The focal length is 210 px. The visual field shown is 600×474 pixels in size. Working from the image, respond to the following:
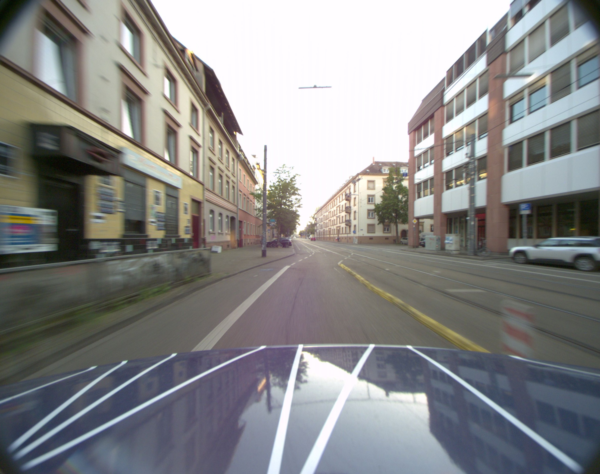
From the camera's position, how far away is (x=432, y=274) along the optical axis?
904 cm

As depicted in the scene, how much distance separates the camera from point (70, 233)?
6352 mm

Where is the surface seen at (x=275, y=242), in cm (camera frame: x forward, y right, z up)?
(3074, -372, -50)

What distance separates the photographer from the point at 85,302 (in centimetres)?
360

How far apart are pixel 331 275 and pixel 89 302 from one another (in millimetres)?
7234

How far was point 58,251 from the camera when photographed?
602cm

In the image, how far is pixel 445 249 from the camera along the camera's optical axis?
69.9 ft

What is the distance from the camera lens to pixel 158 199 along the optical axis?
10.2 metres

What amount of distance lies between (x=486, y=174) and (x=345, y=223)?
40337 millimetres

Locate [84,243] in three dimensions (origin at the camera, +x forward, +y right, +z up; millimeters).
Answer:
(6533, -6709, -121)

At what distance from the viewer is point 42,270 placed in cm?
564

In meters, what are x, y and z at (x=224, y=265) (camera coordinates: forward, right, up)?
(11.14, -4.03, -1.39)

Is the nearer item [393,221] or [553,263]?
[553,263]

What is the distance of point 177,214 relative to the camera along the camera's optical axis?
1199 centimetres

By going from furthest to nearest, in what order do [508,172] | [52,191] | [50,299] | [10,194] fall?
[508,172] → [52,191] → [10,194] → [50,299]

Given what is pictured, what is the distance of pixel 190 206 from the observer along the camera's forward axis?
542 inches

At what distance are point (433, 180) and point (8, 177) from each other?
29153mm

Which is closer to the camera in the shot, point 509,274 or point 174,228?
point 509,274

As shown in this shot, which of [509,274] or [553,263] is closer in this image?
[509,274]

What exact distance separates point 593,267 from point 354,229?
40784 millimetres

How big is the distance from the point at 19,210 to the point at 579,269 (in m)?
19.7

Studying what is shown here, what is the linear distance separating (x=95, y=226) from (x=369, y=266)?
11.4m

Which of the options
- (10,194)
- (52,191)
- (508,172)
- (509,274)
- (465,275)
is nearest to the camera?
(10,194)
